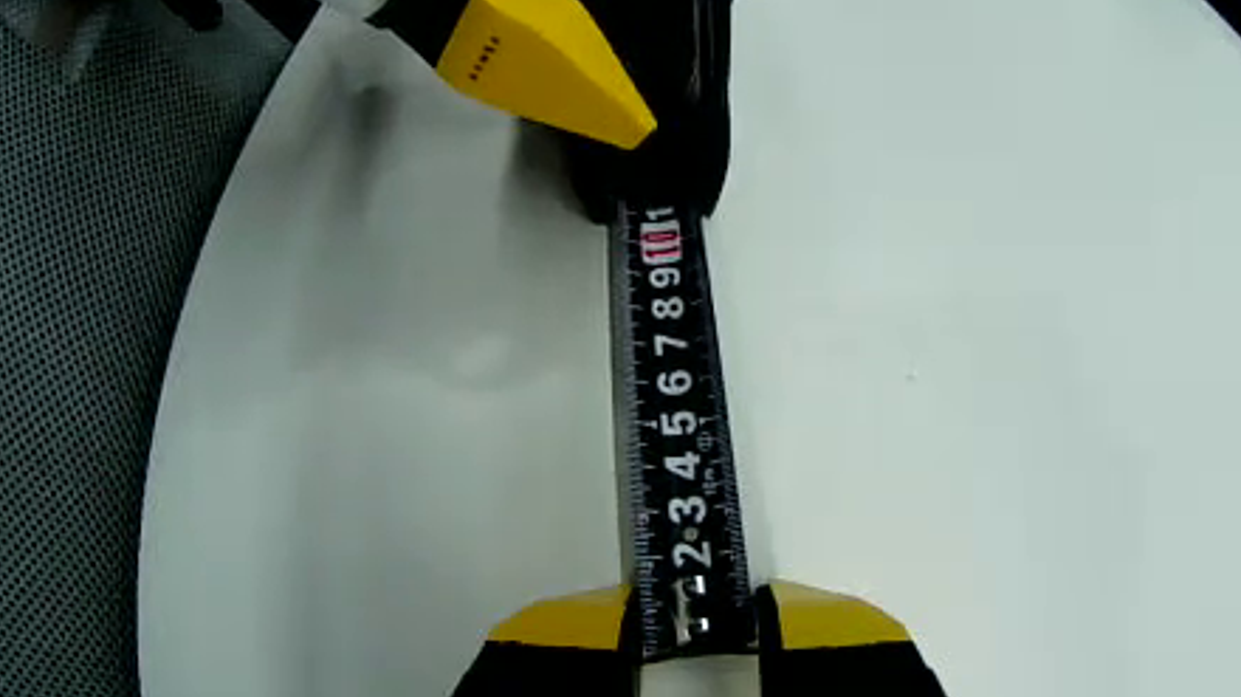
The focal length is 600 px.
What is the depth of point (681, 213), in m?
0.16
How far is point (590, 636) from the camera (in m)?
0.08
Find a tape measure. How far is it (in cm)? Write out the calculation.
Location: (678, 481)
Opposite edges: (622, 436), (728, 424)
Size in pixels = √((728 − 622)² + (436 − 424)²) = 107 px
Physical size ≈ 2.3 cm
Distance = focal length × physical size ÷ size in pixels = 600 × 2.3 ÷ 107 = 12.9 cm
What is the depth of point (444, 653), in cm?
11.6
